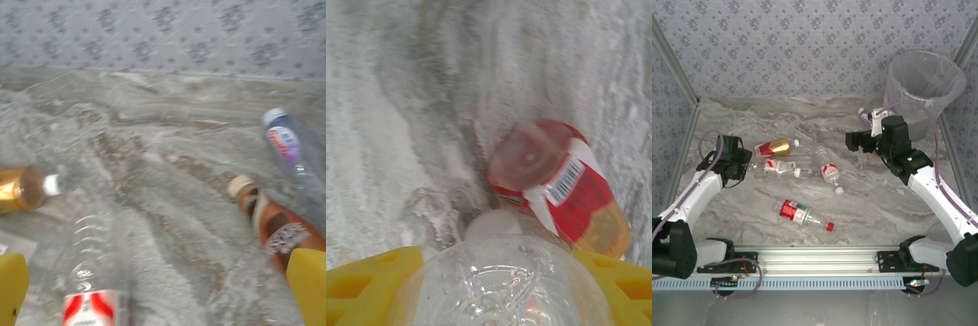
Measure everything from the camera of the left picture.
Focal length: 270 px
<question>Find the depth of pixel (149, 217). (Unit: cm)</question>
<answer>36.7 centimetres</answer>
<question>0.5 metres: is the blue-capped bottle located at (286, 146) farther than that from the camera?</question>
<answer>no</answer>
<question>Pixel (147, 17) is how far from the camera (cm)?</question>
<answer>47.1 centimetres</answer>
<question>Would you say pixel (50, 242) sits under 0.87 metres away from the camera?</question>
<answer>yes</answer>
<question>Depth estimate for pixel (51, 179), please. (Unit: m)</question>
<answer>0.372 metres</answer>
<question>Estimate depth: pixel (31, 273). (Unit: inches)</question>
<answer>13.7 inches</answer>
